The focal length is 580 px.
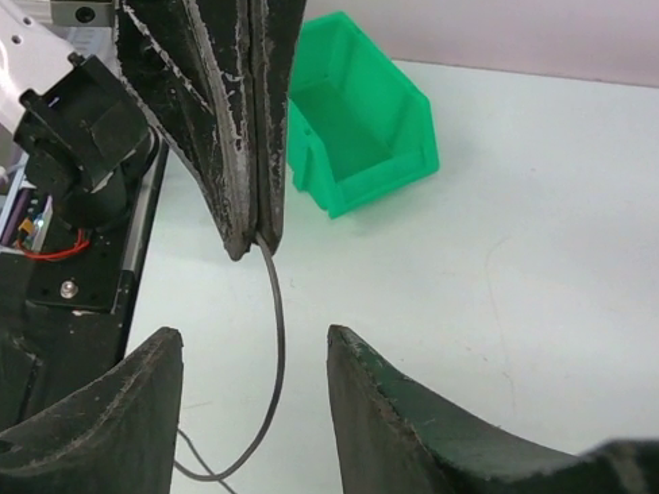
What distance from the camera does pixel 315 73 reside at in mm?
611

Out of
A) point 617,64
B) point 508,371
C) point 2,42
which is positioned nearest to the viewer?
point 2,42

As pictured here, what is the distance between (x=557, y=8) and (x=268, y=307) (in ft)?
1.613

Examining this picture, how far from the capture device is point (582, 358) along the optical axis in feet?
1.658

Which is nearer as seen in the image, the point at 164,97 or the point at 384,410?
the point at 384,410

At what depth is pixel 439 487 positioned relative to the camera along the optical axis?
61mm

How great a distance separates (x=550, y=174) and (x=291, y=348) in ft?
1.080

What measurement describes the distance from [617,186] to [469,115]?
16.2 centimetres

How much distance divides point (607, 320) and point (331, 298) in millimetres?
240

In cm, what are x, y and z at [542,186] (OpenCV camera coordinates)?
(20.6, -5.8, 60.5)

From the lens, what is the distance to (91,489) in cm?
6.3

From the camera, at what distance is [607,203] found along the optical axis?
60.5 centimetres

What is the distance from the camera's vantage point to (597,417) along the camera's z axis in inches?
18.81

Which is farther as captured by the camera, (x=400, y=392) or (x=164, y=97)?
(x=164, y=97)

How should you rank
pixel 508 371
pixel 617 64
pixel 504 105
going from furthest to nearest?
pixel 617 64 > pixel 504 105 > pixel 508 371

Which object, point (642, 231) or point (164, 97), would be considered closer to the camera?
point (164, 97)

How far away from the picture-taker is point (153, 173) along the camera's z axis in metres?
0.538

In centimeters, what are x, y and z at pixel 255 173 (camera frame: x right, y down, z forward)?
(-1.9, -1.8, 14.4)

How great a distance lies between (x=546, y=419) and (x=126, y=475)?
1.474 ft

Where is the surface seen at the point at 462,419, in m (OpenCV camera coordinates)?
(0.020, 0.026, 0.090)

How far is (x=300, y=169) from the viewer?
1.740ft

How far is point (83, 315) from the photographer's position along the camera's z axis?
448 mm

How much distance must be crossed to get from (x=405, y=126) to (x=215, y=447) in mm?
333
